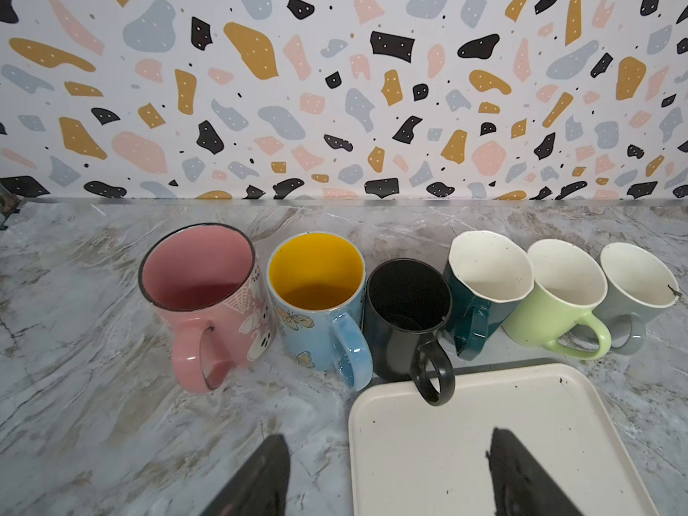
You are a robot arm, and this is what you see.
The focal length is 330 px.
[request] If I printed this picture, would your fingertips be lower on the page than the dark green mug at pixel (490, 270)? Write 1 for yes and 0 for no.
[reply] 1.
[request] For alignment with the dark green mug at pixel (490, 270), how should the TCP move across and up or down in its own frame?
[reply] Right 10.9 cm; down 7.3 cm.
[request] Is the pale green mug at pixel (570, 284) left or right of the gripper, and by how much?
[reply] Right 20.4 cm.
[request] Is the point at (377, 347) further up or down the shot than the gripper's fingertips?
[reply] Up.
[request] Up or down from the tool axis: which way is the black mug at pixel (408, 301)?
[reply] Down.
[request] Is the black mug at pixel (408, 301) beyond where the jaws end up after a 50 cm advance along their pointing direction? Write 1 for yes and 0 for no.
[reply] 0
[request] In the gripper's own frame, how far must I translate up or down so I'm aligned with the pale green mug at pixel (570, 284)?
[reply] Down 9.3 cm.
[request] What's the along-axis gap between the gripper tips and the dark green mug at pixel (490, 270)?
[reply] 24.8 cm.
